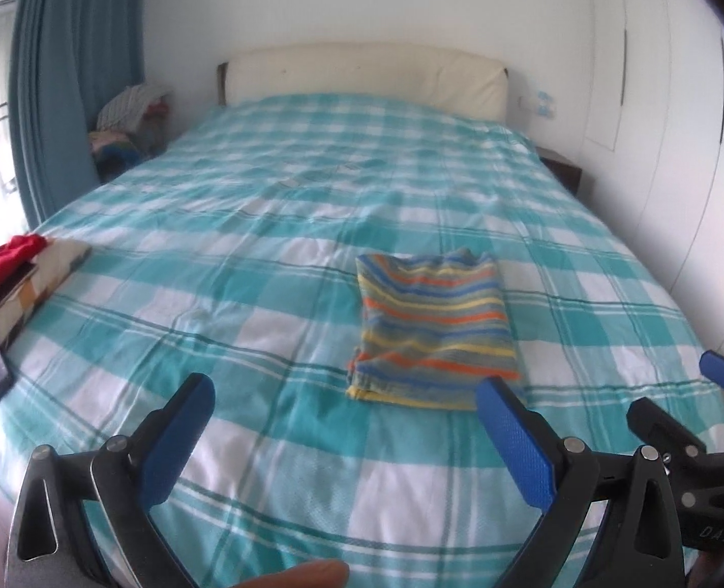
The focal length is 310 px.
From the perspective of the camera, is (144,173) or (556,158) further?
(556,158)

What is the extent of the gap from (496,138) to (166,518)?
5.320 ft

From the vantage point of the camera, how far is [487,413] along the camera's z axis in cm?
10.3

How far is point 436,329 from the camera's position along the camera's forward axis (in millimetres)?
350

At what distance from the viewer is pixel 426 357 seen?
313 mm

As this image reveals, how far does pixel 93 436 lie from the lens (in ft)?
0.69

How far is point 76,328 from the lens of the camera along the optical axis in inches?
12.78

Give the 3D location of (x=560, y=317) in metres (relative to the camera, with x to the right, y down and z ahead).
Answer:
(0.287, 0.036, 0.387)

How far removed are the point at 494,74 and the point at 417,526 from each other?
6.091 feet

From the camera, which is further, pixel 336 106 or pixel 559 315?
pixel 336 106

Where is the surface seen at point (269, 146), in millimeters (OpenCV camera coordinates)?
(-370, -600, 1134)

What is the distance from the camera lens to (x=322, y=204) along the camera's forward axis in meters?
0.65

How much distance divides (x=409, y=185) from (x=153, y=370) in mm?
711

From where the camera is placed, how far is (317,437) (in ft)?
0.86

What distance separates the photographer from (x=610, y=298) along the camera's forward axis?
415 millimetres

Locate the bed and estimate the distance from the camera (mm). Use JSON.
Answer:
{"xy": [267, 204], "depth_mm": 645}

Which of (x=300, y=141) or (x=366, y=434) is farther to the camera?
(x=300, y=141)

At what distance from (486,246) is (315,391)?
0.38m
